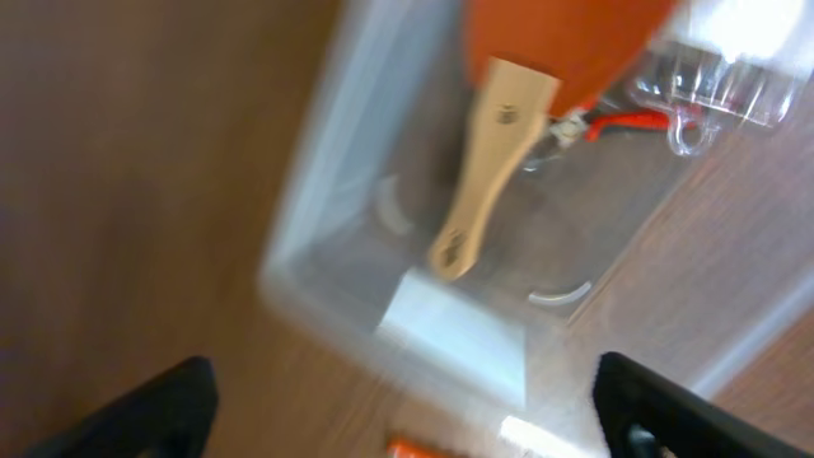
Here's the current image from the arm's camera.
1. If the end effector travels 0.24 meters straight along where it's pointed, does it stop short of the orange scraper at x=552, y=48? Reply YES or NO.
NO
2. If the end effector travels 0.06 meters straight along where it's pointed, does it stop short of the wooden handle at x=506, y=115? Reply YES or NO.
YES
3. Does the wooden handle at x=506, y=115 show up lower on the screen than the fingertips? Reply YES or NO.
NO.
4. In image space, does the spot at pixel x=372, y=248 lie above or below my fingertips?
The spot at pixel x=372, y=248 appears above the fingertips in the picture.
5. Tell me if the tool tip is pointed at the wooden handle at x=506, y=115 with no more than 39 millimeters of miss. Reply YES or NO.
NO
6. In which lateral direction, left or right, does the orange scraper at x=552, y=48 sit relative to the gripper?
Going by the photo, right.
